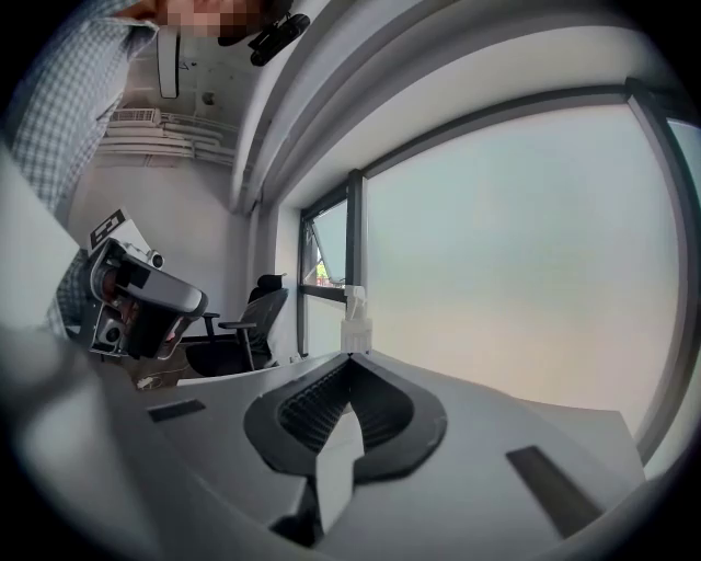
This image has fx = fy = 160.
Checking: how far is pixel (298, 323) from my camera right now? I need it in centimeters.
About 174.7 cm.
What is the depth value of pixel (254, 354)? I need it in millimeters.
I'd say 1076 mm.
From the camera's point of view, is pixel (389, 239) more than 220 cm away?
No
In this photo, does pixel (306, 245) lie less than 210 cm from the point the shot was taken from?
Yes
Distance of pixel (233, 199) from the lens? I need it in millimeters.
About 1667 mm.
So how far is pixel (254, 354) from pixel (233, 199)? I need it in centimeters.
About 178.2 cm.
